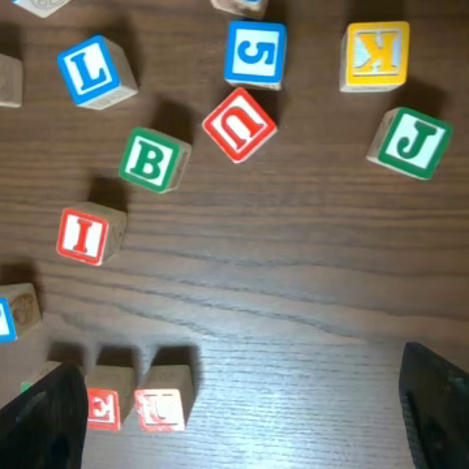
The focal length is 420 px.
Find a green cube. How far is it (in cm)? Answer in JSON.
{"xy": [412, 137], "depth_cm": 21.8}
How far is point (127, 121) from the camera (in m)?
0.268
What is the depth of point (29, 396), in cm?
7.6
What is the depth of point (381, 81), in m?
0.215
